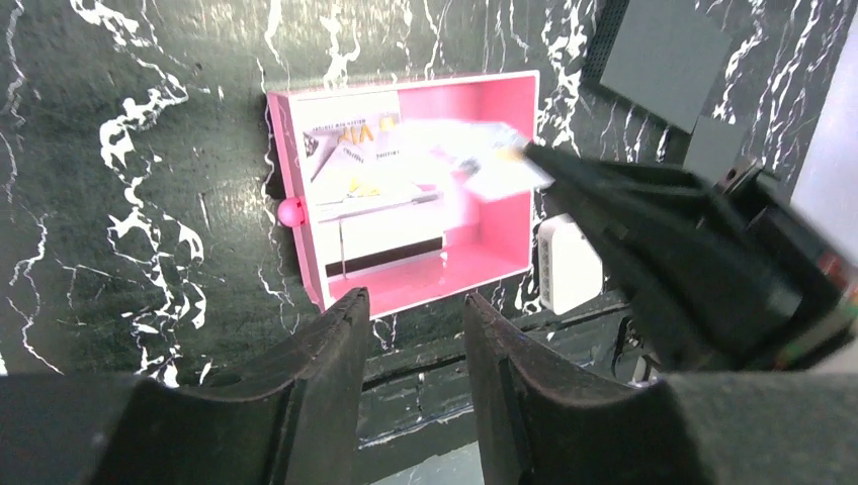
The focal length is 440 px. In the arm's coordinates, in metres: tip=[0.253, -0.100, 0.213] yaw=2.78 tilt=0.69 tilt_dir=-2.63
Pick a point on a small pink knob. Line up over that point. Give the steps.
Small pink knob: at (290, 211)
Spot straight below the gripper: (309, 203)
Error right in the image ≈ -0.009 m
Error up in the image ≈ -0.009 m
Image right, in the arm's axes = (cos(yaw), sin(yaw)) = (cos(2.78), sin(2.78)) = (-0.935, 0.354)
Image up, in the arm's axes = (-sin(yaw), cos(yaw)) = (-0.354, -0.935)
Move = error right × image right + error up × image up = -0.009 × (-0.935, 0.354) + (-0.009) × (-0.354, -0.935) = (0.012, 0.005) m
New position = tip + move = (0.253, -0.100) + (0.012, 0.005) = (0.265, -0.095) m
Distance to move = √(0.012² + 0.005²) = 0.013 m
Lined up to begin with (within 0.02 m)? 0.013 < 0.02, so yes
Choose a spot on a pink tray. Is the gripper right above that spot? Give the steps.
Pink tray: at (484, 255)
Spot straight below the gripper: (309, 203)
Error right in the image ≈ 0.150 m
Error up in the image ≈ -0.071 m
Image right, in the arm's axes = (cos(yaw), sin(yaw)) = (cos(2.78), sin(2.78)) = (-0.935, 0.354)
Image up, in the arm's axes = (-sin(yaw), cos(yaw)) = (-0.354, -0.935)
Move = error right × image right + error up × image up = 0.150 × (-0.935, 0.354) + (-0.071) × (-0.354, -0.935) = (-0.115, 0.119) m
New position = tip + move = (0.253, -0.100) + (-0.115, 0.119) = (0.138, 0.019) m
Distance to move = √((-0.115)² + 0.119²) = 0.165 m
Lined up (within 0.02 m)? 0.165 ≥ 0.02, so no
